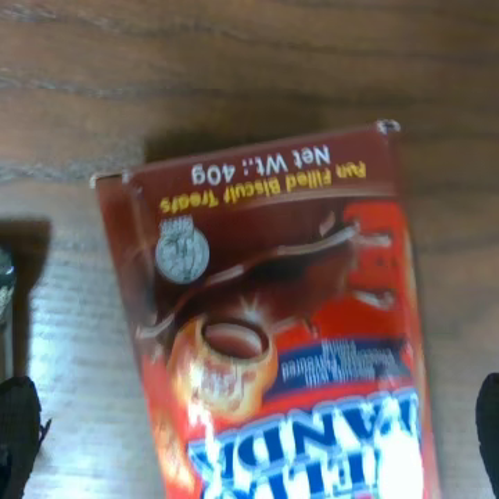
- how much further does the gripper need to advance to be level with the red biscuit carton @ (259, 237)
- 1.7 cm.
- Tell me how to nudge the arm so it's aiming right at the red biscuit carton.
A) right 0.2 cm, down 3.3 cm
B) right 0.2 cm, up 3.3 cm
- B)
